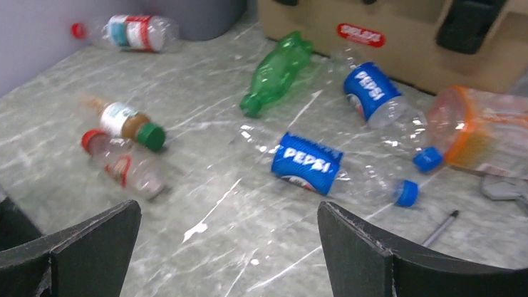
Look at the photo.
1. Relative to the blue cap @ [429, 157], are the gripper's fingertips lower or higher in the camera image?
Lower
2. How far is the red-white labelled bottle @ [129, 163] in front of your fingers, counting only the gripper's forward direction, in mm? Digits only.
164
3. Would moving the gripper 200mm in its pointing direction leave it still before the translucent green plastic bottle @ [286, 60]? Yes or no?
Yes
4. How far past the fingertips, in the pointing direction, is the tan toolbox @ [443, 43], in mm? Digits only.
290
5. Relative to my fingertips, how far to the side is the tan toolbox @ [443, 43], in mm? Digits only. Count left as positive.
-261
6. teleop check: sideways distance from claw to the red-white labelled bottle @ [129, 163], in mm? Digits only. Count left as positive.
130
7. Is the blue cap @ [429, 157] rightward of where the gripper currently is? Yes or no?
Yes
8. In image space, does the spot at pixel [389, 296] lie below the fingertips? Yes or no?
Yes
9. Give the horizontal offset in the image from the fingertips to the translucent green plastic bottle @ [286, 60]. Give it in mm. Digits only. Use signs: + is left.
-75
